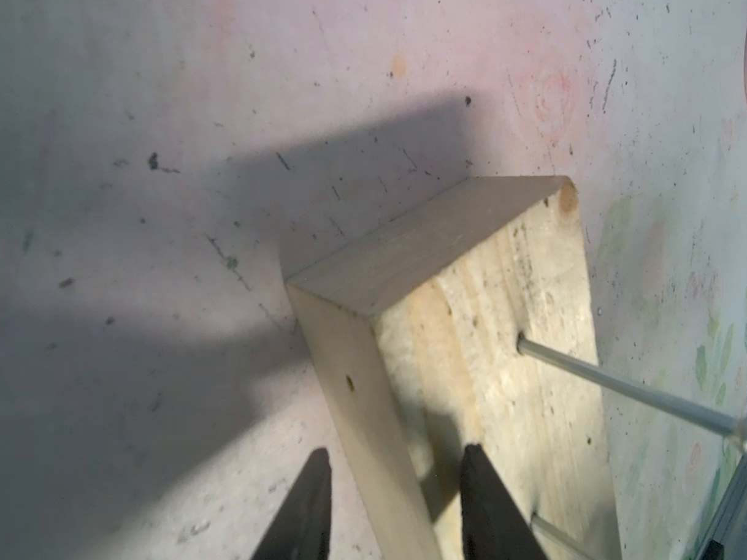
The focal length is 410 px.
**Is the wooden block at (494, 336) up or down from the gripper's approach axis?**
Up.

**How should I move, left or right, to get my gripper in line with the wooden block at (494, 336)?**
Right.

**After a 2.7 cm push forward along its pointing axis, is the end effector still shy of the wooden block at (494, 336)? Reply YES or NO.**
NO.

